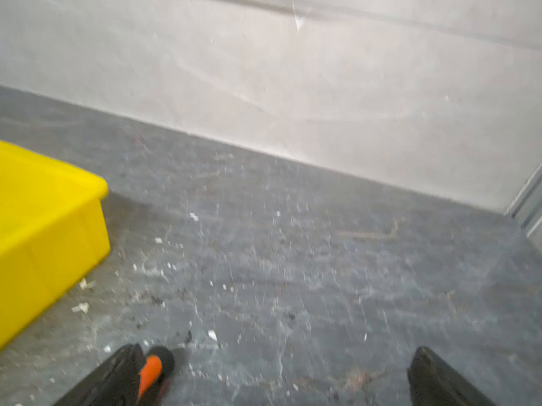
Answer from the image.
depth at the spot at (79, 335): 8.5 inches
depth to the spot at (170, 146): 18.5 inches
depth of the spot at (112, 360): 3.4 inches
